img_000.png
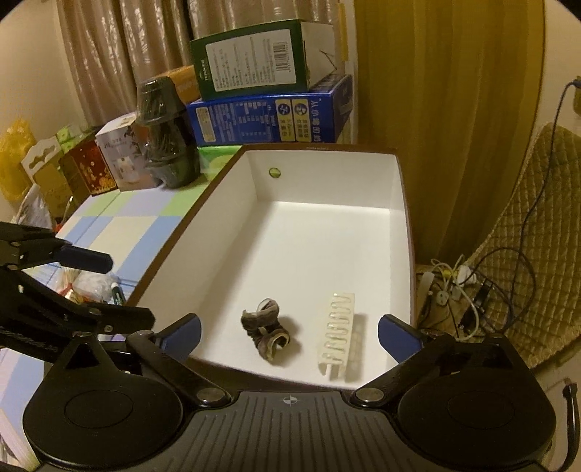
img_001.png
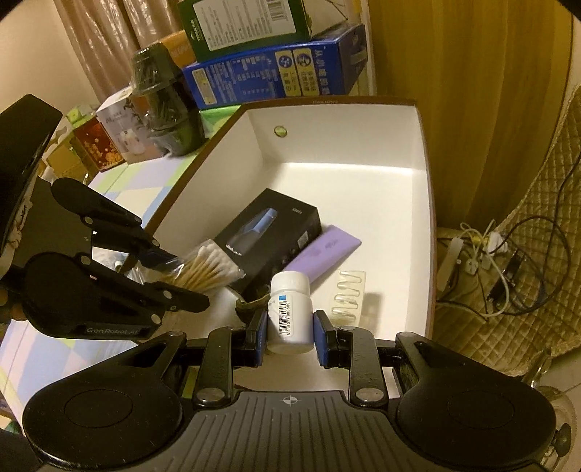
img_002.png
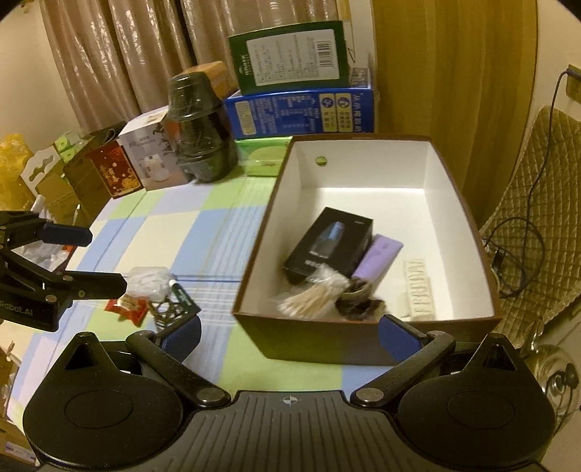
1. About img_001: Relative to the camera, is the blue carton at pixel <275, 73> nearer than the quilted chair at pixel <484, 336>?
Yep
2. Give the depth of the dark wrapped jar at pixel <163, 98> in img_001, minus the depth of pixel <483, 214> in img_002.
-37.2 centimeters
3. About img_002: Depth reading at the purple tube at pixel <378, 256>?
About 36.2 centimeters
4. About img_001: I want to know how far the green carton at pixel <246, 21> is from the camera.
About 27.8 centimeters
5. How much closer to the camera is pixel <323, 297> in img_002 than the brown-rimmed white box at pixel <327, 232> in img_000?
12.3 centimeters
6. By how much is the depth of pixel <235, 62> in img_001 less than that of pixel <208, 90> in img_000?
7.1 centimeters
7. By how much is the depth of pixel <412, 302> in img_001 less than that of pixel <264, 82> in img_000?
15.2 centimeters
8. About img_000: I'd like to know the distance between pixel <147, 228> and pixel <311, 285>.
About 35.6 centimeters
